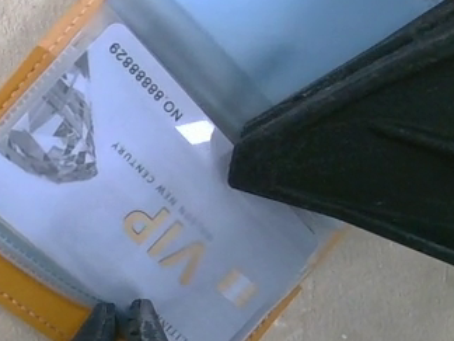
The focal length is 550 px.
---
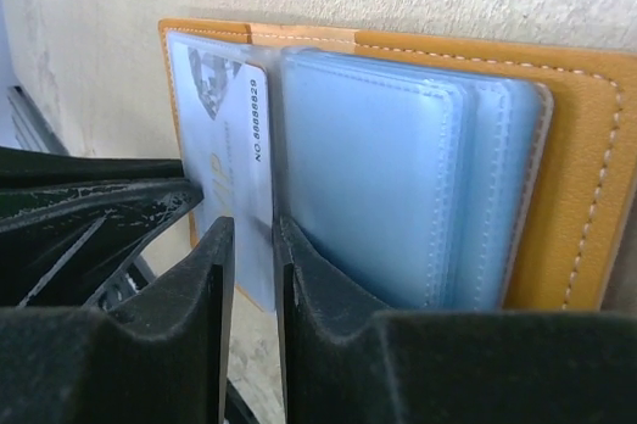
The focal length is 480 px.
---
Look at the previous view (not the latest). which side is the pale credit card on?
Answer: left
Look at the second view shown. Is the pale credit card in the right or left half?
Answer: left
